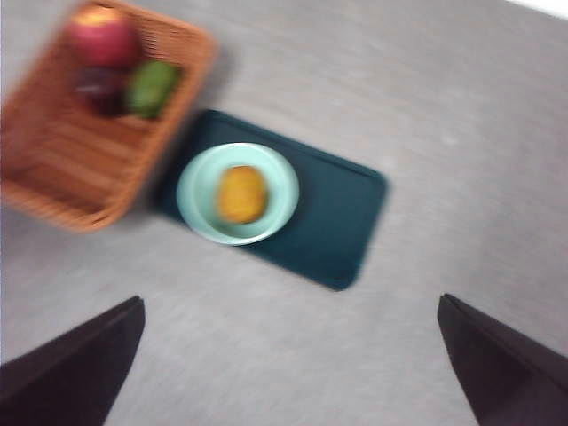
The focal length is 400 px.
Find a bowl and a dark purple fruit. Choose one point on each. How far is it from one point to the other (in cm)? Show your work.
Bowl: pixel (200, 179), depth ≈ 46.0 cm
Dark purple fruit: pixel (99, 88), depth ≈ 47.0 cm
Offset in the image plane ≈ 16.0 cm
Depth offset = 47.0 - 46.0 = 1.0 cm
Total distance = √(offset in the image plane² + depth offset²) = √(16.0² + 1.0²) = 16.0 cm
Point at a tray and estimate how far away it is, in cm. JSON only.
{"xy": [322, 243], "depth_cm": 47.7}
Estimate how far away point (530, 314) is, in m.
0.455
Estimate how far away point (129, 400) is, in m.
0.418
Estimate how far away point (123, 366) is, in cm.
11.0
